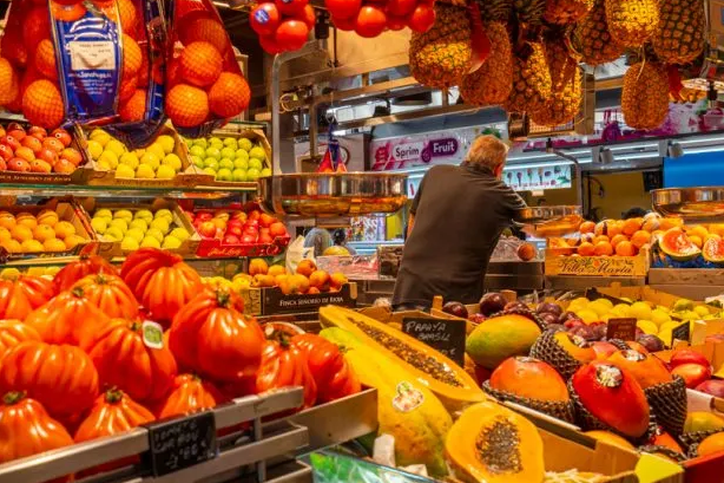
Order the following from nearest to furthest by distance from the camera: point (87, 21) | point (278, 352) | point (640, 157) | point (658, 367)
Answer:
point (278, 352) → point (87, 21) → point (658, 367) → point (640, 157)

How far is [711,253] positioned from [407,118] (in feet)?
8.37

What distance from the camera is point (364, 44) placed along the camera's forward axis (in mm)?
5155

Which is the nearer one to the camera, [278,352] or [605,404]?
[278,352]

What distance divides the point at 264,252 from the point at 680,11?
11.8 ft

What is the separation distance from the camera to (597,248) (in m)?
5.72

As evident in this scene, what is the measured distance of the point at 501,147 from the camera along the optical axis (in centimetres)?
513

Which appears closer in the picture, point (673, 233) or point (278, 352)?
point (278, 352)

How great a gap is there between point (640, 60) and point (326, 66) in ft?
6.28

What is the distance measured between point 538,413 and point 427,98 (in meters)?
9.79

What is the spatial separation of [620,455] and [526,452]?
0.71ft

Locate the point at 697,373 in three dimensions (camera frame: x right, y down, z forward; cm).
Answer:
(99, 39, 250)

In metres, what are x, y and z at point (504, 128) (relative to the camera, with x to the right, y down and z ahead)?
(2.16, -1.75, 12.58)

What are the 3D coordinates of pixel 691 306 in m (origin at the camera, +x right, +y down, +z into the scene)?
(1.65, 0.32, 4.24)

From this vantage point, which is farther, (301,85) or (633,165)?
(633,165)

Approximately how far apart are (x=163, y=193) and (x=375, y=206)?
12.7ft

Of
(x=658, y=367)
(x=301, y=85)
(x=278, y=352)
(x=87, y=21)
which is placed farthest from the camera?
(x=301, y=85)

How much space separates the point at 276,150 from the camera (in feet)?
9.53

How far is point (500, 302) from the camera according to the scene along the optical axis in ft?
11.4

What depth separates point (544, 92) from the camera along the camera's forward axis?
11.8 feet

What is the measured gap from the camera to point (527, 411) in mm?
1777

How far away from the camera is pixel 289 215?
287 cm

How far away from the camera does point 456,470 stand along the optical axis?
1.47m
